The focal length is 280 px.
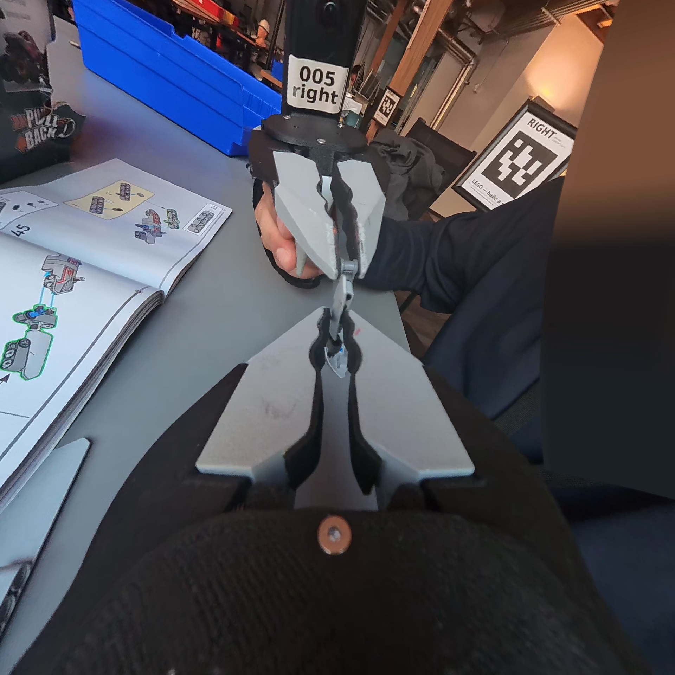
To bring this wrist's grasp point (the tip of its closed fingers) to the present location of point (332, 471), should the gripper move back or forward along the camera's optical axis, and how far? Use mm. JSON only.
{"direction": "forward", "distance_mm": 27}

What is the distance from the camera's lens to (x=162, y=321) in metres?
0.197

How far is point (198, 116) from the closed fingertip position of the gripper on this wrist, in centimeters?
50.8

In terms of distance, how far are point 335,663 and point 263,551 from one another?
0.057 feet

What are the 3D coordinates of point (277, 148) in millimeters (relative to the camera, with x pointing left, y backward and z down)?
(38, -179, -120)

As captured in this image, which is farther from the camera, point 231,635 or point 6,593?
point 6,593

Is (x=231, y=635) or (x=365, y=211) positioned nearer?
(x=231, y=635)

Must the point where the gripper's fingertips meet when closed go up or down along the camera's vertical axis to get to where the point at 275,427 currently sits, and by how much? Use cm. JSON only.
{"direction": "down", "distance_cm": 3.8}

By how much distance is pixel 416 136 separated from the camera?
132.9cm

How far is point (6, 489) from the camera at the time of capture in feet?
0.355

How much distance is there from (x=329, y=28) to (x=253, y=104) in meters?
0.546

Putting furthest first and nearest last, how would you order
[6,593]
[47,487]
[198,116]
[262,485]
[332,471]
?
[198,116], [332,471], [47,487], [6,593], [262,485]

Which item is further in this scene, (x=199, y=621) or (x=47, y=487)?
(x=47, y=487)

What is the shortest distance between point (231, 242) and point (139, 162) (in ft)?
0.518

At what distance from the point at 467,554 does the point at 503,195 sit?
1.158 meters

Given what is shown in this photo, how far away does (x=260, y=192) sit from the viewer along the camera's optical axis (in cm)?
26.7

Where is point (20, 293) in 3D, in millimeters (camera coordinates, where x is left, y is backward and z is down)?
(160, -143, -22)

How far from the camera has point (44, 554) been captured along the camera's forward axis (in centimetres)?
10.4

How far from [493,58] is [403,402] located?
700.2 cm

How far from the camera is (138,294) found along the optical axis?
174 mm

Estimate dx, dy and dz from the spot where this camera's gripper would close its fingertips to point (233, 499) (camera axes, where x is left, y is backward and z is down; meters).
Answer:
(0.021, 0.093, 0.049)

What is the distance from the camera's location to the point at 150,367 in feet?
0.558

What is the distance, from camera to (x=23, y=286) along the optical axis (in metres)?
0.145

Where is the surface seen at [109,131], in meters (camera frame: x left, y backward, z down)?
(0.281, -0.349, -0.254)

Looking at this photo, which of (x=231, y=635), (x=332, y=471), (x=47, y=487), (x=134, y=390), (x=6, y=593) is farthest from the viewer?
(x=332, y=471)

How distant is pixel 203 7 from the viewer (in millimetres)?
3336
